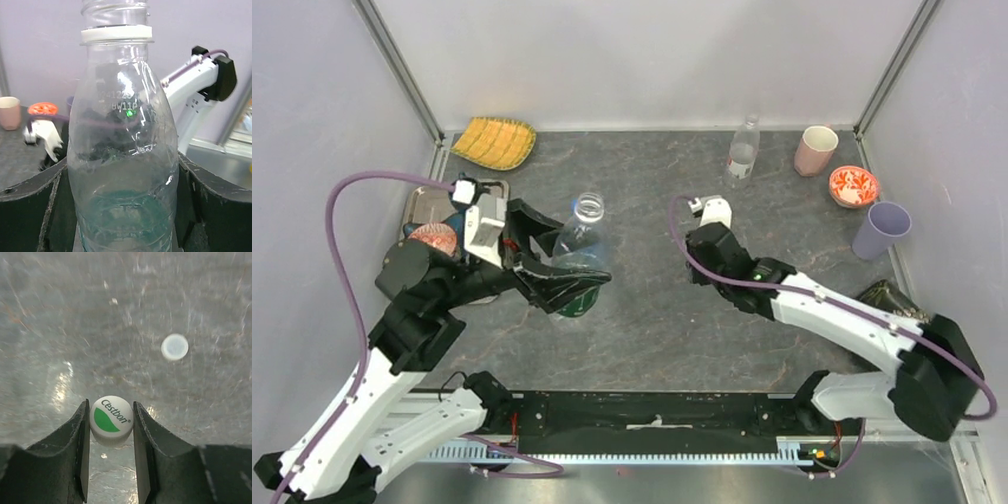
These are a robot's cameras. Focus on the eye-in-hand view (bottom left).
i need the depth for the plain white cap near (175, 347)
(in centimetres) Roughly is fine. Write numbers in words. twenty-six centimetres
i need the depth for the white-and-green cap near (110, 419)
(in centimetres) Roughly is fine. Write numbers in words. eleven centimetres
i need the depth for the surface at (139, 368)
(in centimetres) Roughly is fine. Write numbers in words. twenty-seven centimetres
